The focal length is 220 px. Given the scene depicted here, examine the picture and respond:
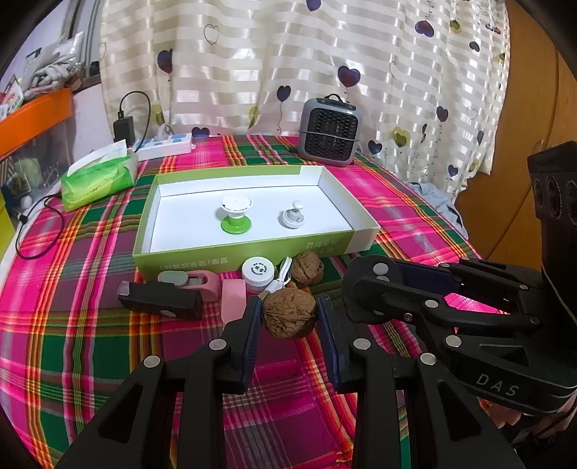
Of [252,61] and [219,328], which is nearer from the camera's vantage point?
[219,328]

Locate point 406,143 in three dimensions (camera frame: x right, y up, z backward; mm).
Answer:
(407, 348, -627)

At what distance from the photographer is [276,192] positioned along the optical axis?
307 millimetres

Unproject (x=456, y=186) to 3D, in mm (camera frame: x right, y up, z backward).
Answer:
(711, 246, -718)

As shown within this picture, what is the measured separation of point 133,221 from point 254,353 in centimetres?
23.5

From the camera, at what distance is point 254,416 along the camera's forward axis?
0.363 feet

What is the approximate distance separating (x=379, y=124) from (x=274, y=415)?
0.692m

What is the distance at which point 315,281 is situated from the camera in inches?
7.36

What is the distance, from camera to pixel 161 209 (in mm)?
244

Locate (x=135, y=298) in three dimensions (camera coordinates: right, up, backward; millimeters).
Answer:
(-111, -39, -129)

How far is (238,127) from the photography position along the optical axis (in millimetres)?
495

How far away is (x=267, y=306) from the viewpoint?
0.365 ft

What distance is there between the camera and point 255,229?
243 millimetres

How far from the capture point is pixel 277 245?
0.621ft

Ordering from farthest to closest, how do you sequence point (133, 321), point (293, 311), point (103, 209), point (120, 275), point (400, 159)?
1. point (400, 159)
2. point (103, 209)
3. point (120, 275)
4. point (133, 321)
5. point (293, 311)

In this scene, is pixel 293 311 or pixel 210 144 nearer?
pixel 293 311

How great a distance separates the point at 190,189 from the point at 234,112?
30.9cm

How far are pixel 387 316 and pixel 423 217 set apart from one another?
0.297m

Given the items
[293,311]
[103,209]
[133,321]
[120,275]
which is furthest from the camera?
[103,209]

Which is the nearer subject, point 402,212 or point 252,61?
point 402,212

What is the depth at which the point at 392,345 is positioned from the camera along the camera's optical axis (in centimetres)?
16.1

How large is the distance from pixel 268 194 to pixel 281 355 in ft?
0.707

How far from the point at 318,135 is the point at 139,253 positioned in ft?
1.204
